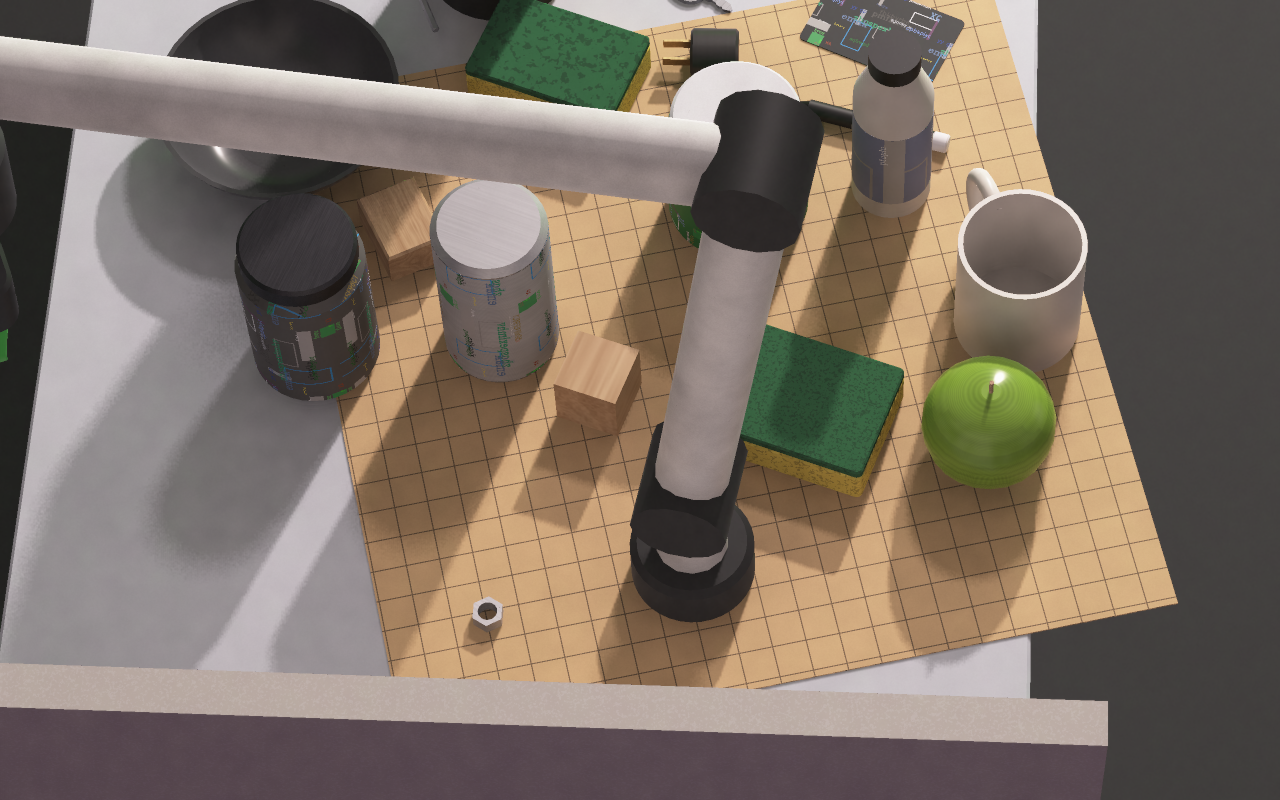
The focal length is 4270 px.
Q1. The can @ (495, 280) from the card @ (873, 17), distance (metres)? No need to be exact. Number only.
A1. 0.4

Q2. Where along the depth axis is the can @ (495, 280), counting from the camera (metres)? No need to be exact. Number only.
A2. 2.4

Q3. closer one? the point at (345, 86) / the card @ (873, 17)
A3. point at (345, 86)

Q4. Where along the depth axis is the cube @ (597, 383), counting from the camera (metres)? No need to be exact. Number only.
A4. 2.4

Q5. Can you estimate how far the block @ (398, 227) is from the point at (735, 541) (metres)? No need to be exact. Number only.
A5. 0.3

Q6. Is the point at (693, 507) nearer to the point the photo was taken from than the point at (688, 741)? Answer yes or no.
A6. No

